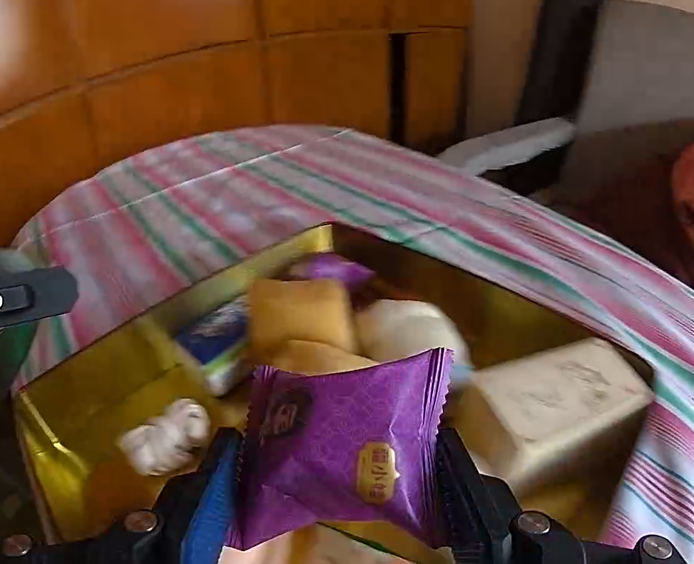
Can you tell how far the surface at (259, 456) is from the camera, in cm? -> roughly 9.9 centimetres
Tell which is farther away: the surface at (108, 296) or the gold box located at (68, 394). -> the surface at (108, 296)
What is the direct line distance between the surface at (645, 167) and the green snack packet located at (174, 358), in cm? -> This photo doesn't show any green snack packet.
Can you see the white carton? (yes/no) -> yes
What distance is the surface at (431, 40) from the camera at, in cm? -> roughly 112.1 centimetres
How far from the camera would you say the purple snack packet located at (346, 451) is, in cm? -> roughly 9.2 centimetres
